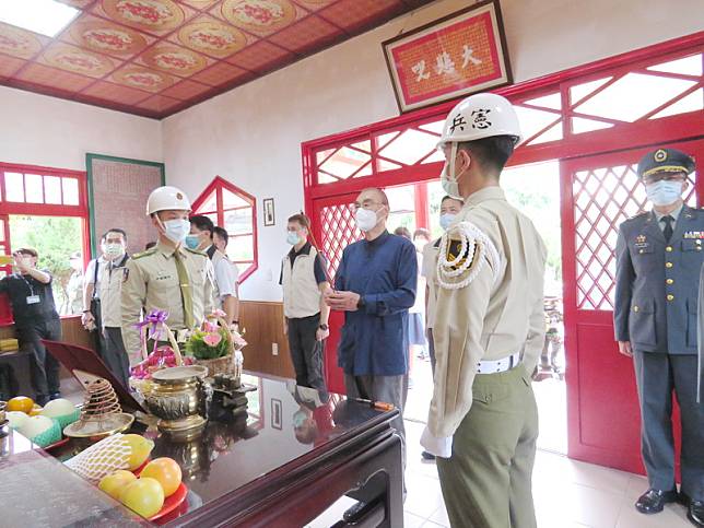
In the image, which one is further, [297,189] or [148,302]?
[297,189]

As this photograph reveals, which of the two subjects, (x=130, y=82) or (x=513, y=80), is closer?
(x=513, y=80)

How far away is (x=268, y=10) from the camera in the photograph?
321 centimetres

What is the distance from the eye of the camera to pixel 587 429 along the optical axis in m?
2.58

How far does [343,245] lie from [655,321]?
2.45 meters

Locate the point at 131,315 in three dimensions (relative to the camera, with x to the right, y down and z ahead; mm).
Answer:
(-1059, 247, 2061)

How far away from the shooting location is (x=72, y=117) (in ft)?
15.8

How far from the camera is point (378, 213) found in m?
2.28

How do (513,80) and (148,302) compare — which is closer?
(148,302)

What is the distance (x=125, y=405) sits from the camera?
1.18 metres

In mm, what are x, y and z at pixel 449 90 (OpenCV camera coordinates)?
(697, -1238, 3053)

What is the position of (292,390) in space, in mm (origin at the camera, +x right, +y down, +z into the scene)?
(-195, 416, 1405)

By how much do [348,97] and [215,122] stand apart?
197cm

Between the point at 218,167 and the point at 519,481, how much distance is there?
4633 mm

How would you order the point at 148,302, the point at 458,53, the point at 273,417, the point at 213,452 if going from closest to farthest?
the point at 213,452 < the point at 273,417 < the point at 148,302 < the point at 458,53

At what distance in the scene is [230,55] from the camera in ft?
12.9

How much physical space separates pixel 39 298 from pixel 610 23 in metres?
4.96

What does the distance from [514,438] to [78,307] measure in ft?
16.5

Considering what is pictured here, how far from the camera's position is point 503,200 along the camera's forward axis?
1175 millimetres

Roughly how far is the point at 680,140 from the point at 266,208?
3.43m

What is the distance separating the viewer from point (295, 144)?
419cm

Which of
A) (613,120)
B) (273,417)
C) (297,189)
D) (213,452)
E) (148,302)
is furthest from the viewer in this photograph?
(297,189)

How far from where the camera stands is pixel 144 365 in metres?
1.25
